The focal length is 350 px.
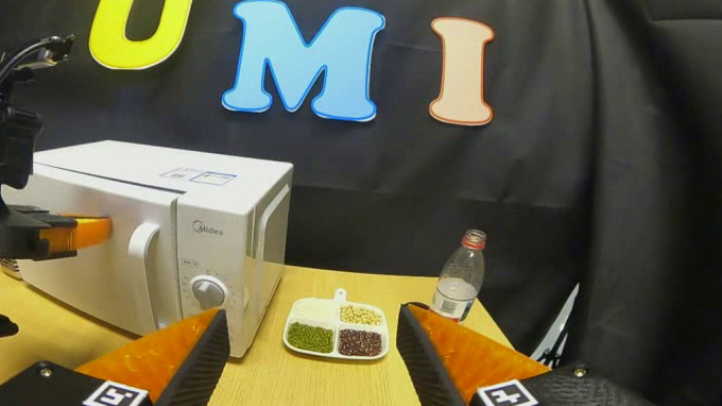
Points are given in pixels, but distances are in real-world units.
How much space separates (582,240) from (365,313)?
66.8 cm

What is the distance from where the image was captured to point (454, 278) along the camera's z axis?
44.9 centimetres

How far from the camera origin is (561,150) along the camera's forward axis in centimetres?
74.9

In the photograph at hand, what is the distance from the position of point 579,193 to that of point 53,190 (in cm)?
106.7

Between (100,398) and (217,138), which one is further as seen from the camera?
(217,138)

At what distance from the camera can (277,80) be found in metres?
0.69

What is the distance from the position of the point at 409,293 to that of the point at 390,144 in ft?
1.20

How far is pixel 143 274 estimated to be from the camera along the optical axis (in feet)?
0.98

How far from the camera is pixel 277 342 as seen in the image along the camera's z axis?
17.52 inches

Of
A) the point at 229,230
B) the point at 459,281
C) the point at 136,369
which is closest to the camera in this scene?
the point at 136,369

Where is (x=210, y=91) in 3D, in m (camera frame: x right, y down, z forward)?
(-0.336, -0.283, 0.676)

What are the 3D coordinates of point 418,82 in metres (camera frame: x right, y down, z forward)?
(0.137, -0.302, 0.714)

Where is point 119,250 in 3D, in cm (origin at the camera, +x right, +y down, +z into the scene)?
(-27.4, 7.0, 31.8)

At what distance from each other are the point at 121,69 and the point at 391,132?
688 mm

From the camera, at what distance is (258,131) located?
713 mm

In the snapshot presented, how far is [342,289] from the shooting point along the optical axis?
0.62m

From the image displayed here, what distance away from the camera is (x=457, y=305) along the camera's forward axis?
17.76 inches

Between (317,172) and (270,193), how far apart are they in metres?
0.34

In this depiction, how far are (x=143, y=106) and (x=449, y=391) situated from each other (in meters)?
0.85

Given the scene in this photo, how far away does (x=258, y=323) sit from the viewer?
1.470ft

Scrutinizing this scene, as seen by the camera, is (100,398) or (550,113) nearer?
(100,398)

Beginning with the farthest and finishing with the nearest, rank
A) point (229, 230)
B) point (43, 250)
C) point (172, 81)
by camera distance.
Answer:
point (172, 81), point (229, 230), point (43, 250)
